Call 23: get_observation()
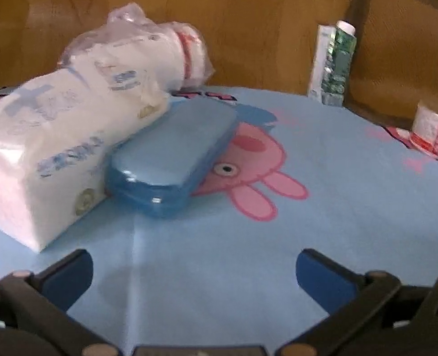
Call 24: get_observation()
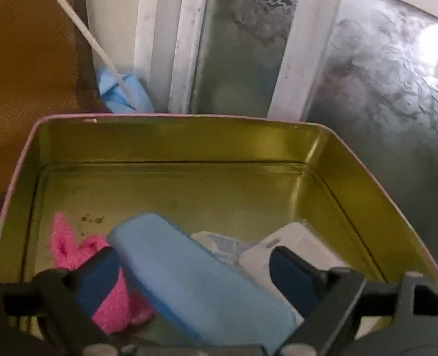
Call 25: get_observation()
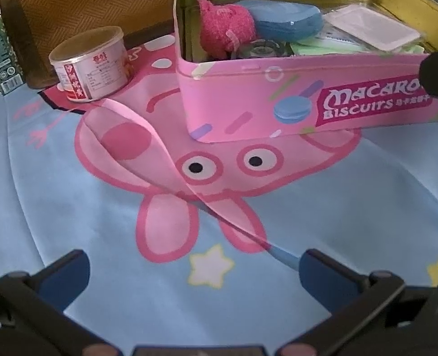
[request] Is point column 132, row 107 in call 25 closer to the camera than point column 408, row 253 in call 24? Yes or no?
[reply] No.
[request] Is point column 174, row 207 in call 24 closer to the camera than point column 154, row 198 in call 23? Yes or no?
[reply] No.
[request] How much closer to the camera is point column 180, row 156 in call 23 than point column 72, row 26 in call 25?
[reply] 0.260 metres.
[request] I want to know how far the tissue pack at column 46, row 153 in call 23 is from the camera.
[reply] 0.150 metres.
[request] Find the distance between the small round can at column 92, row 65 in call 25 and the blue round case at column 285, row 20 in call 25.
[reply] 0.202 metres.
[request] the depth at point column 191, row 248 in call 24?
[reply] 0.219 metres.
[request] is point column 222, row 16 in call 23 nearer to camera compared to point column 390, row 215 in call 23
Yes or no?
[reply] No.
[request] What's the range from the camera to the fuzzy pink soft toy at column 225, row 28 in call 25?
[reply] 0.323 metres.
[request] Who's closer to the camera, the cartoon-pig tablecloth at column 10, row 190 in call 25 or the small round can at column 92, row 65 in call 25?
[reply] The cartoon-pig tablecloth.
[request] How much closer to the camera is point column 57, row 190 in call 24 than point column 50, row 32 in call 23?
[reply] 0.142 metres.
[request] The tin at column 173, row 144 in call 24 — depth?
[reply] 0.334 metres.
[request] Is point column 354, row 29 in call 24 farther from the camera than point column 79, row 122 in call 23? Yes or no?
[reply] Yes.
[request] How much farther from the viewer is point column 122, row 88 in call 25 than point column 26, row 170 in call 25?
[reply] 0.071 metres.
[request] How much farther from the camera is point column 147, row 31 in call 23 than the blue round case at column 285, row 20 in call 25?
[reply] 0.074 metres.
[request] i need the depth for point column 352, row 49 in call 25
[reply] 0.312 metres.
